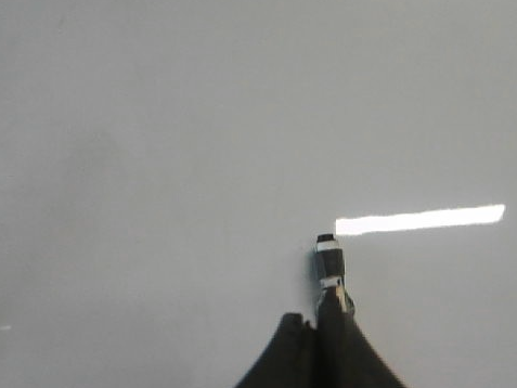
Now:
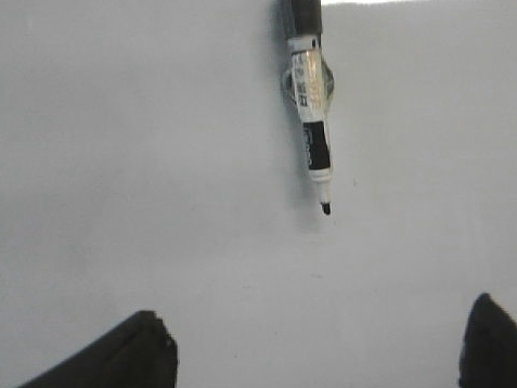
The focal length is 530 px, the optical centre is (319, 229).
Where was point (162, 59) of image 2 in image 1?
[230, 294]
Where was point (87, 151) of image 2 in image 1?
[167, 363]
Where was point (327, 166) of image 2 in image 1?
hidden
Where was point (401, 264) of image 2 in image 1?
out of view
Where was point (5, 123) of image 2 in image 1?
[111, 343]
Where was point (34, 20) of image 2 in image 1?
[145, 271]
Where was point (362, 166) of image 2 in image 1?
hidden
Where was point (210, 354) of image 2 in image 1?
out of view
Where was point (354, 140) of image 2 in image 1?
hidden
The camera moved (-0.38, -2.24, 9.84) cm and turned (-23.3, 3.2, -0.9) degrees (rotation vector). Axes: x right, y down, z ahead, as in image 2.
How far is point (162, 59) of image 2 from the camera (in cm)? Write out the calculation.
In image 1: (230, 294)
Lens distortion: small
Without the rotation = (230, 294) rotated by (23.3, -3.2, 0.9) degrees = (196, 72)
Shift in x = 196 - 162 = 34 px
Pixels from centre = 196 - 319 = -123 px
Depth = (focal length * move right - pixels from centre * move ahead) / shift = (530 * (-0.38) - (-123) * 9.84) / 34 = (-201.4 - (-1210.32)) / 34 = 1008.92 / 34 = 29.7 cm
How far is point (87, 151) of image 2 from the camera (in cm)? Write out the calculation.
In image 1: (167, 363)
Lens distortion: small
Without the rotation = (167, 363) rotated by (23.3, -3.2, 0.9) degrees = (137, 142)
Shift in x = 137 - 87 = 50 px
Pixels from centre = 137 - 319 = -182 px
Depth = (focal length * move right - pixels from centre * move ahead) / shift = (530 * (-0.38) - (-182) * 9.84) / 50 = (-201.4 - (-1790.88)) / 50 = 1589.48 / 50 = 31.8 cm
